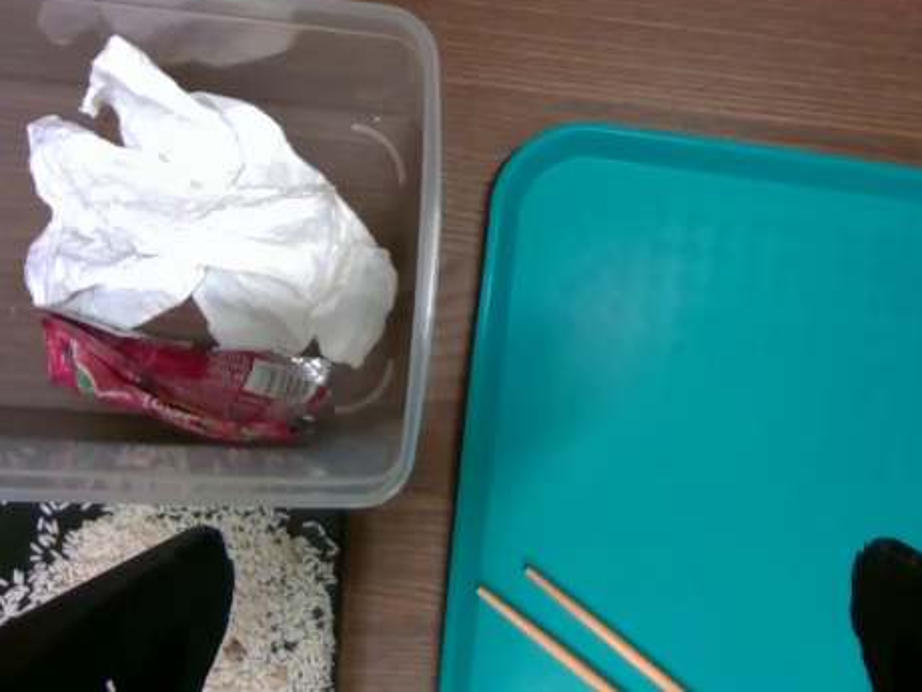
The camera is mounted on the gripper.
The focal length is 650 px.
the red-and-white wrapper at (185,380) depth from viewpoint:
30.7 cm.
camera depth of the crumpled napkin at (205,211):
29.3 cm.
